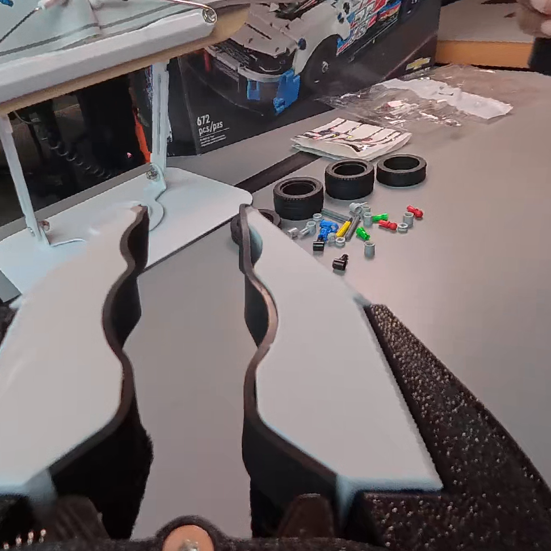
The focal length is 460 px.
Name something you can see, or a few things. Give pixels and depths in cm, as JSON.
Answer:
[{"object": "grey table", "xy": [513, 394], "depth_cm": 25.3}, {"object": "book stand", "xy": [190, 206], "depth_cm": 44.1}]

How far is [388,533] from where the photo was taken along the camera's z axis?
2.45 inches

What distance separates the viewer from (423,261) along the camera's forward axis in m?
0.35

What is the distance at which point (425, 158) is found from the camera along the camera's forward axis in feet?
1.58

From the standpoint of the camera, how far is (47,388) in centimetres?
7.2

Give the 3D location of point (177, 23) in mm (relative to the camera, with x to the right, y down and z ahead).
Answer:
(-76, -189, 327)

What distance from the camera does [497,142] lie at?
1.625ft

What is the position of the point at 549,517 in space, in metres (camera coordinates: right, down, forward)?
(0.034, 0.031, 0.067)

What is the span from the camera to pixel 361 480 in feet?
0.22

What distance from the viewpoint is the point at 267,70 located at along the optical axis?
21.53 inches

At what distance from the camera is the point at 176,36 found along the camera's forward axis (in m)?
0.33
